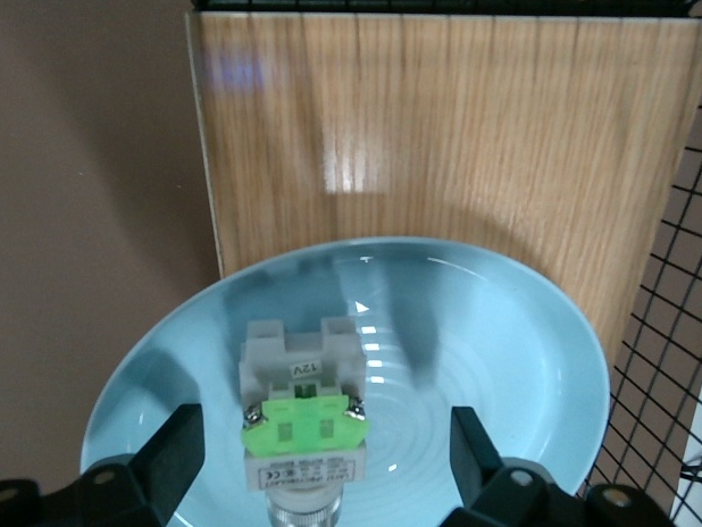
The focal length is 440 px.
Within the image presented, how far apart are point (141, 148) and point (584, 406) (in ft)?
0.872

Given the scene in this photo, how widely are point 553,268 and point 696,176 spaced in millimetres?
270

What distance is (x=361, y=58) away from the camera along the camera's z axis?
0.386 feet

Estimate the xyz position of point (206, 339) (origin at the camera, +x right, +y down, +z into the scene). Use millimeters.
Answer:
(-44, 23, 133)

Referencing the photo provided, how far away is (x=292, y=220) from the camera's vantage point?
13.4 centimetres

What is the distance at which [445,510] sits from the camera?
19.8 cm

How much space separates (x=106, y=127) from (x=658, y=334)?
48.4 cm

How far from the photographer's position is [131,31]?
238mm

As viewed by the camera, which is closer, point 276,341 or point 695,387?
point 276,341

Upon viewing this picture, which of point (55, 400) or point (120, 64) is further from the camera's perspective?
point (55, 400)

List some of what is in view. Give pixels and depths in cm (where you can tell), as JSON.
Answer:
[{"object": "red button", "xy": [301, 426], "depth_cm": 12.6}, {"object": "small wood-topped wire rack", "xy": [442, 126]}, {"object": "pale blue plate", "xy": [503, 358], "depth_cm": 16.1}]

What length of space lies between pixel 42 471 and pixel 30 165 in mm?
253

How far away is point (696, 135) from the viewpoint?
31.7 centimetres

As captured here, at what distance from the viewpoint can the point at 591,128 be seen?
0.449ft

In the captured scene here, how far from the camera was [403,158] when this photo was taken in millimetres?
132

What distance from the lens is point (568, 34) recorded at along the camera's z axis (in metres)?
0.124

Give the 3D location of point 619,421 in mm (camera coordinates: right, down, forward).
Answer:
(282, 166, 454)

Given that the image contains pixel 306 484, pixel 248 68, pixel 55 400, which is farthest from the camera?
pixel 55 400
